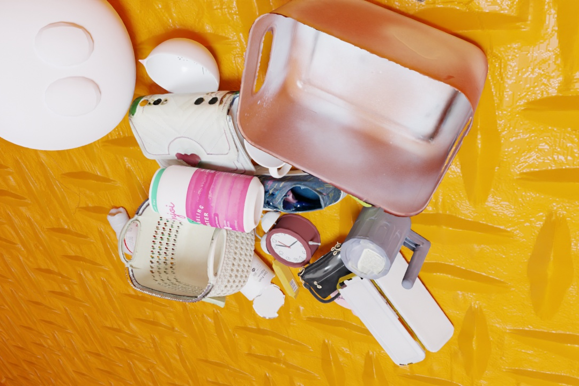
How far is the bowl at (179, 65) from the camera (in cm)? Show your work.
Edges: (139, 61), (216, 61)
True span ≈ 11.9 cm
Span in pixels = 216 - 139 = 77 px
Focal length ≈ 490 px
Distance from the camera = focal length * true span / span in pixels = 490 * 11.9 / 77 = 75.7 cm
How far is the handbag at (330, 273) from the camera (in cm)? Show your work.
Edges: (298, 275), (341, 244)
True span ≈ 9.2 cm
Span in pixels = sqrt((341 - 298)^2 + (275 - 244)^2) = 53 px
Distance from the camera = focal length * true span / span in pixels = 490 * 9.2 / 53 = 85.1 cm
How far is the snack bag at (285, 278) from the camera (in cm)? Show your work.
Edges: (275, 259), (295, 297)
True span ≈ 8.6 cm
Span in pixels = sqrt((295 - 275)^2 + (297 - 259)^2) = 43 px
Distance from the camera = focal length * true span / span in pixels = 490 * 8.6 / 43 = 98.0 cm
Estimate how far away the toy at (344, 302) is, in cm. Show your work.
Edges: (341, 306), (371, 283)
True span ≈ 7.1 cm
Span in pixels = sqrt((371 - 341)^2 + (306 - 283)^2) = 38 px
Distance from the camera = focal length * true span / span in pixels = 490 * 7.1 / 38 = 91.6 cm
